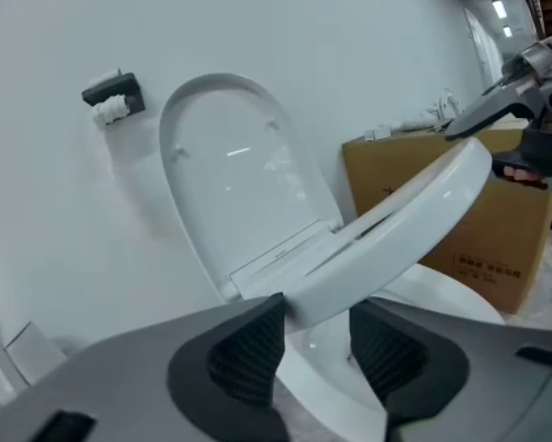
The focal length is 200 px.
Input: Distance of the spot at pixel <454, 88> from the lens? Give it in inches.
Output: 47.1 inches, roughly.
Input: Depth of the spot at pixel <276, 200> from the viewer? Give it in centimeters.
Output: Depth: 54.0 centimeters.
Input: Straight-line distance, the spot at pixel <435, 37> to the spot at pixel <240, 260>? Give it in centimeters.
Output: My estimate is 233.9 centimeters.
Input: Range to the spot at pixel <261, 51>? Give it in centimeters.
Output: 62.8 centimeters from the camera.
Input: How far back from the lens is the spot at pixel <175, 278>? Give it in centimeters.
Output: I'd estimate 72.2 centimeters.
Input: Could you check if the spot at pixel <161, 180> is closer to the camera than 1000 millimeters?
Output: yes
